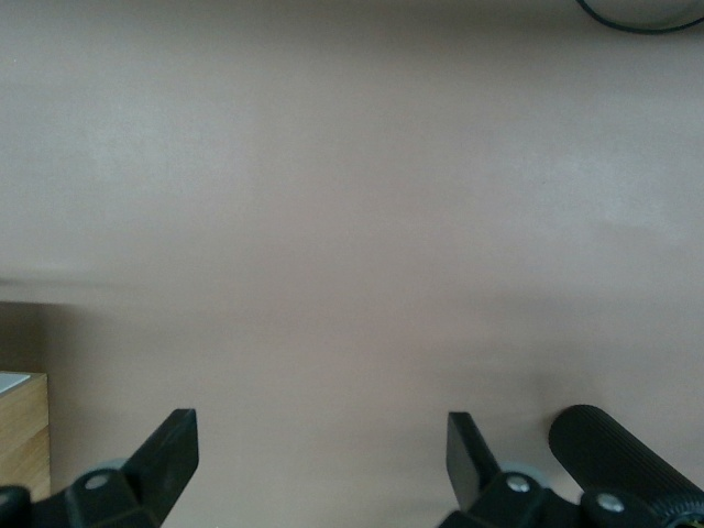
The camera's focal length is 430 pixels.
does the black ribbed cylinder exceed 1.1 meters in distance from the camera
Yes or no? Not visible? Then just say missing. no
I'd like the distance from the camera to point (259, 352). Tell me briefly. Around 0.582 meters.
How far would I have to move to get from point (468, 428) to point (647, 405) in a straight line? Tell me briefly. ~0.631 meters
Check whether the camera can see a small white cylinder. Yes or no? no
